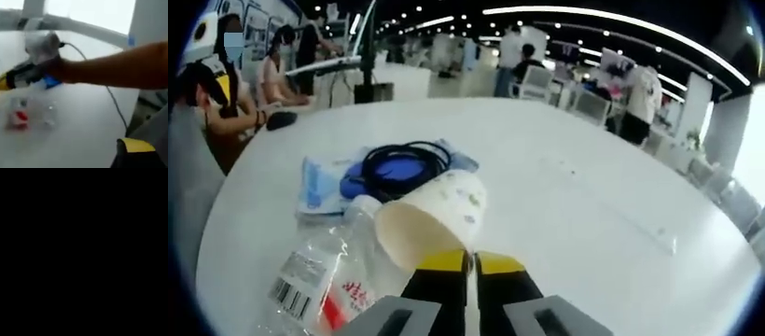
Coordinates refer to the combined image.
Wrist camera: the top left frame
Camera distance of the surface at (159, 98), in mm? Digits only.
1554

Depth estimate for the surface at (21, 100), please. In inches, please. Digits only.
11.5

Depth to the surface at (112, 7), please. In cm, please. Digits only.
222.1

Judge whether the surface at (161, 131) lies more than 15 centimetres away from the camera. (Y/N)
Y

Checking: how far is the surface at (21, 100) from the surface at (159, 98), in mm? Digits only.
1626

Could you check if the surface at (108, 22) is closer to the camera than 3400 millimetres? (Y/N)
Y

